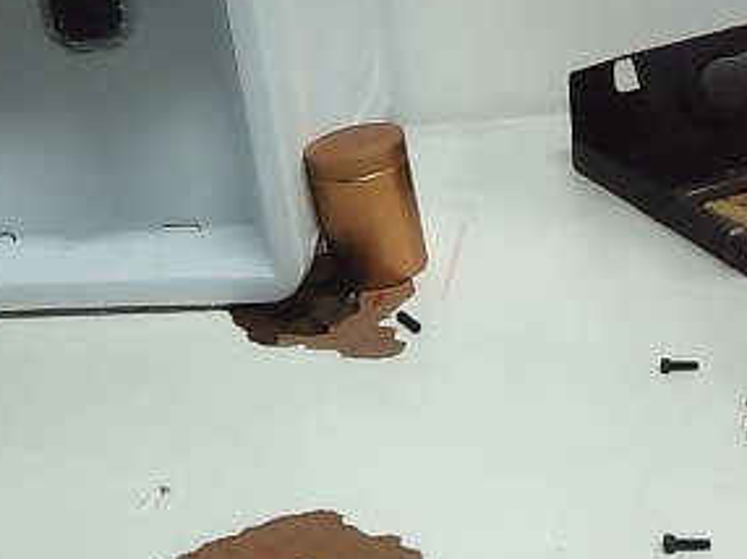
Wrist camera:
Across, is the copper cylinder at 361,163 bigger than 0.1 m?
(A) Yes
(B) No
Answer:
(B)
